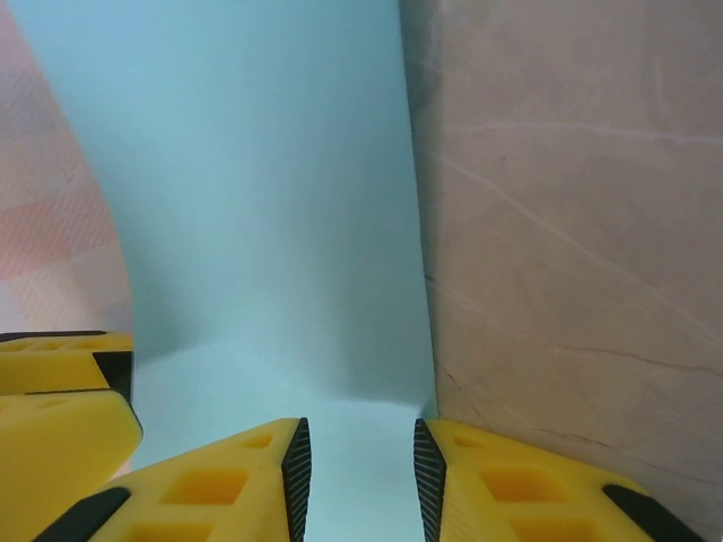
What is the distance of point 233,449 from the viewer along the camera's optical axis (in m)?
0.074

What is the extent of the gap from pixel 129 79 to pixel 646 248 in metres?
0.113

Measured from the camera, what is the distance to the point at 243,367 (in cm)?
12.4

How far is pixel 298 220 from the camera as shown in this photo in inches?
3.52

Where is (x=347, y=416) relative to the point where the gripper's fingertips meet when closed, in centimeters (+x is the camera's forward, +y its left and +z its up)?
(1.3, 0.4, 0.1)

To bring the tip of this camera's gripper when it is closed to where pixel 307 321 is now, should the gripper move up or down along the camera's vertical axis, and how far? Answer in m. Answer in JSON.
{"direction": "up", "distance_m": 0.024}

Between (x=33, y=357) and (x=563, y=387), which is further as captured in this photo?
(x=33, y=357)

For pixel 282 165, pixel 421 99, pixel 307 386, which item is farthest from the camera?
pixel 307 386

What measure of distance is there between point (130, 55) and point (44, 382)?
9.8 cm

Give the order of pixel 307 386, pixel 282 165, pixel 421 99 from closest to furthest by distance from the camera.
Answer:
pixel 421 99 → pixel 282 165 → pixel 307 386

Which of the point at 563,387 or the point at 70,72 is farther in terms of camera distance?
the point at 70,72

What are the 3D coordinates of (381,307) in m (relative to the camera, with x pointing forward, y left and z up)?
(0.086, -0.005, -0.007)

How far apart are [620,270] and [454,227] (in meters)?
0.024

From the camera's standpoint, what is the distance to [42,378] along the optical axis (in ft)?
0.435

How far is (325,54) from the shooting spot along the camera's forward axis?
2.78 inches

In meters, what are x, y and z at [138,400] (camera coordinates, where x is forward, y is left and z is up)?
(0.147, 0.072, -0.042)

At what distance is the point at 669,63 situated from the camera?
47 mm

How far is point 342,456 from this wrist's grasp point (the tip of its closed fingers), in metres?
0.025

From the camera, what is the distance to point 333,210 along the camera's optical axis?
0.083 metres

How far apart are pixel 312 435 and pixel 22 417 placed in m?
0.065

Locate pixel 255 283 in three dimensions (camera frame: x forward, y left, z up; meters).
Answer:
(0.106, 0.024, -0.003)

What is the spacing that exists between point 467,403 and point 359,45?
6.4cm

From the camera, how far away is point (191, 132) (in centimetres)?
9.9

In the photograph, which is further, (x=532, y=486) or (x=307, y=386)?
(x=307, y=386)

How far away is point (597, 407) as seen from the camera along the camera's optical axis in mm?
67

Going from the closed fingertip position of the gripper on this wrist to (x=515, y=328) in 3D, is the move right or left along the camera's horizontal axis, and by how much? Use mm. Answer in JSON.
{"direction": "right", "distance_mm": 24}

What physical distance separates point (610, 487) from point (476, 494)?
19 mm
